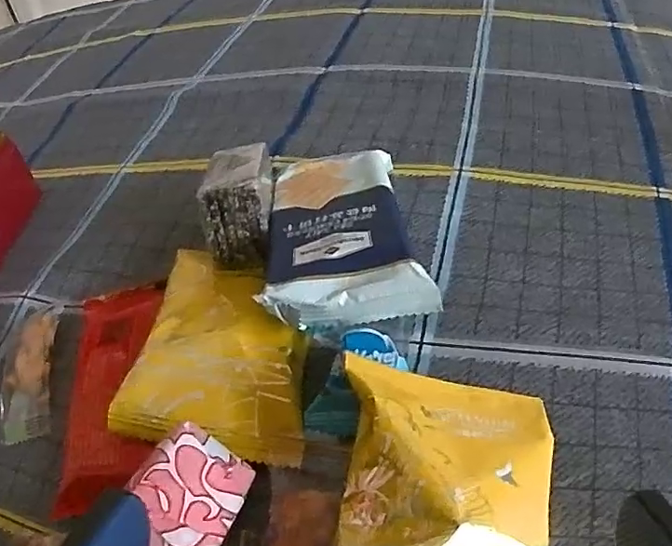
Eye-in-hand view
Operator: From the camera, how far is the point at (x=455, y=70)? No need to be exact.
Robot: 14 in
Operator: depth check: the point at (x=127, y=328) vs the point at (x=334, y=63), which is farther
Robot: The point at (x=334, y=63)
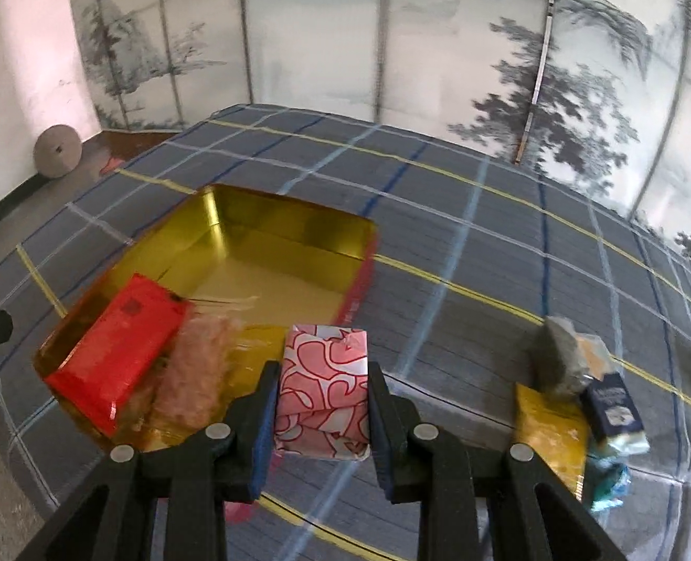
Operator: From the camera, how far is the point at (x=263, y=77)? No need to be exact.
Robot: 39 in
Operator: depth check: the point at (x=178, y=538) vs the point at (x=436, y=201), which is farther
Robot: The point at (x=436, y=201)
